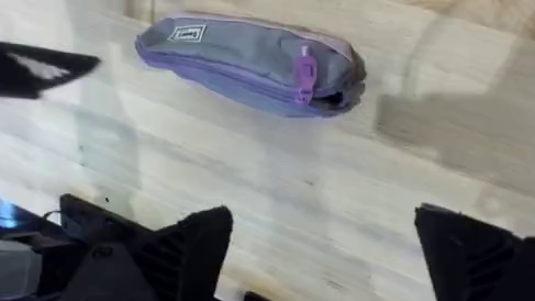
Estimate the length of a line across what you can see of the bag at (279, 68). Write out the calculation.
Real span: about 22.8 cm
Edge pixels: (137, 38), (363, 87)
Span in pixels = sqrt((363 - 137)^2 + (87 - 38)^2) = 231 px
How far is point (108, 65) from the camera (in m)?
0.51
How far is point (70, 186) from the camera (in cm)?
61.9
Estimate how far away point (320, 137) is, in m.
0.45
